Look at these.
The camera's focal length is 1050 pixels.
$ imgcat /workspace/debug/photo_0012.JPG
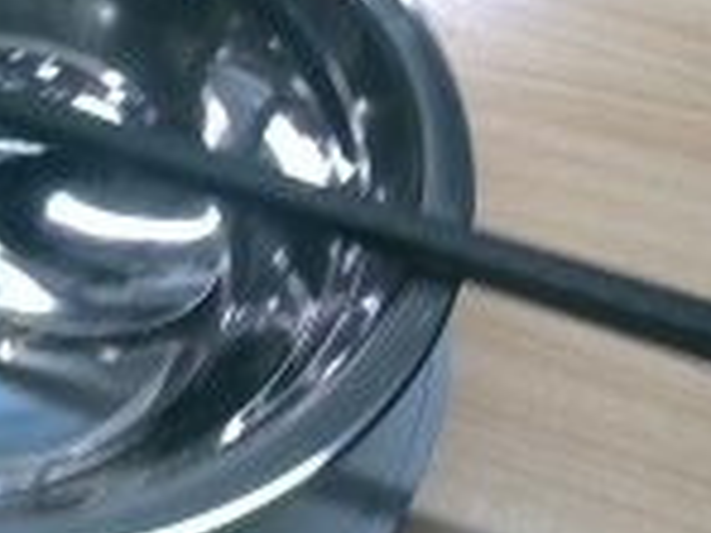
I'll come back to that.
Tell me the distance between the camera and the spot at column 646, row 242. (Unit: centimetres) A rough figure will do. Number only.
22

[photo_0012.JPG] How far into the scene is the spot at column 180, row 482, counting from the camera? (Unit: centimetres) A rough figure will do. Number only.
12

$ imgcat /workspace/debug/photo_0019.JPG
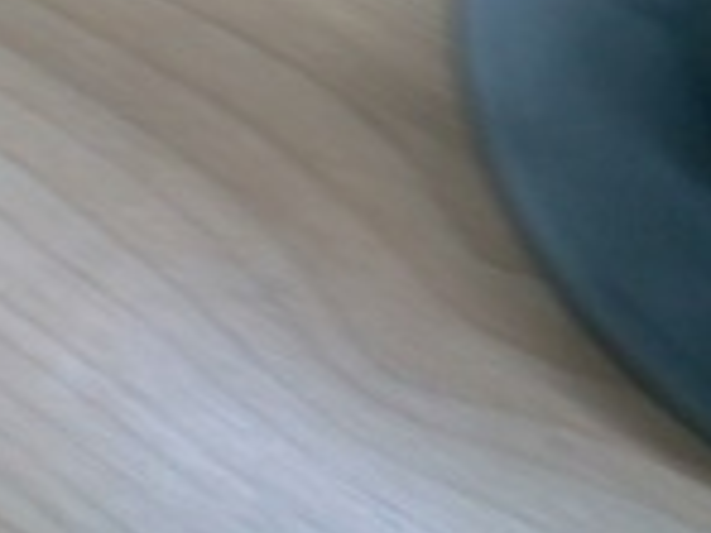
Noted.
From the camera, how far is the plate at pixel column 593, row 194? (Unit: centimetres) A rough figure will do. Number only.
17

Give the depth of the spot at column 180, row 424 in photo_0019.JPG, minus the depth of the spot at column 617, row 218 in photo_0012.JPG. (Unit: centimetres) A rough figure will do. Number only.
-8

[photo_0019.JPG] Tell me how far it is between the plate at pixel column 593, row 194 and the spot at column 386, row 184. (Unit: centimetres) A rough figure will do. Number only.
3

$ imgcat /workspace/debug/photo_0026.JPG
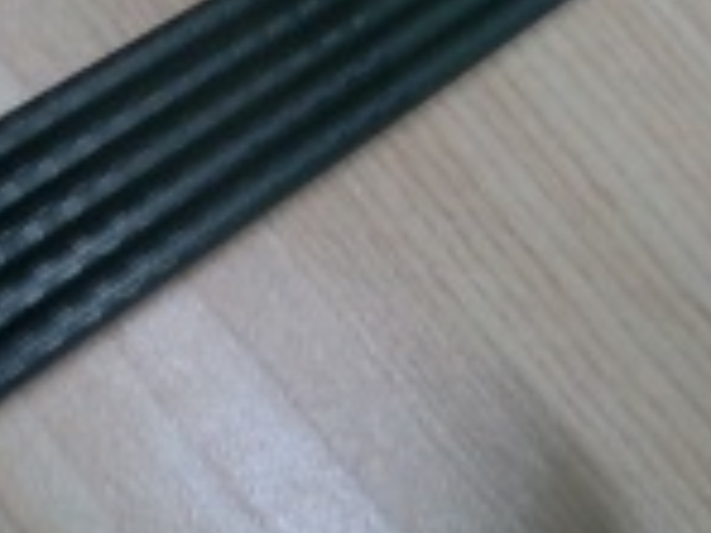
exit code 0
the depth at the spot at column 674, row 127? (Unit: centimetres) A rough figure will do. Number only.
14

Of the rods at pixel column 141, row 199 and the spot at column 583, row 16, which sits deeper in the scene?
spot at column 583, row 16

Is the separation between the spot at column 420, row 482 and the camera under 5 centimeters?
No.

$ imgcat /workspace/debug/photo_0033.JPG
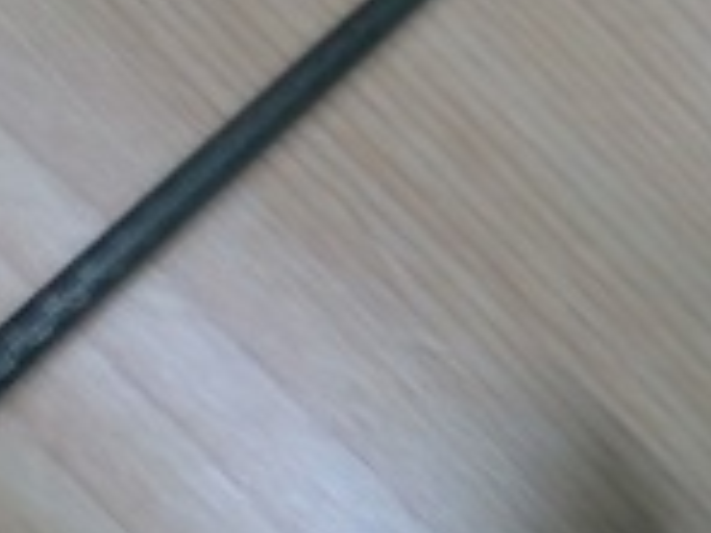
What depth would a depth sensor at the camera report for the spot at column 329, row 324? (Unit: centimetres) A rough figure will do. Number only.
11

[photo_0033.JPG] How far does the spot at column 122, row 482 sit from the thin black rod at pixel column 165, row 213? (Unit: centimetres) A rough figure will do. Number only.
3

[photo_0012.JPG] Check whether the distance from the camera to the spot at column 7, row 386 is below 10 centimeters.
No.

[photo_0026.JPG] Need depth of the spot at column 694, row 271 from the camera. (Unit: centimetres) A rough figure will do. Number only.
13

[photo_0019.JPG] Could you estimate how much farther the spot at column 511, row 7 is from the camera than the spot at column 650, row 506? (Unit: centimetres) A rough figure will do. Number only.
3

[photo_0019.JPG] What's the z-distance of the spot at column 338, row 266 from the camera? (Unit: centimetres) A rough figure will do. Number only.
16

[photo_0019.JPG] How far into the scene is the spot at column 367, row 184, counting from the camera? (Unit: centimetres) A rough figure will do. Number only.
17

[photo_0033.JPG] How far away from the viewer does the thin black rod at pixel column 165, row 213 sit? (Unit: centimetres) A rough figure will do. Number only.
11

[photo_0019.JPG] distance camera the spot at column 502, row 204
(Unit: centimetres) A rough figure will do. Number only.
17

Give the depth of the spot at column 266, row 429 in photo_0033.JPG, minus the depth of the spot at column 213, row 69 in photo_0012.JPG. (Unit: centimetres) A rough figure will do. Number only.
-8

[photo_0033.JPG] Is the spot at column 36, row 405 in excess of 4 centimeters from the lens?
Yes.

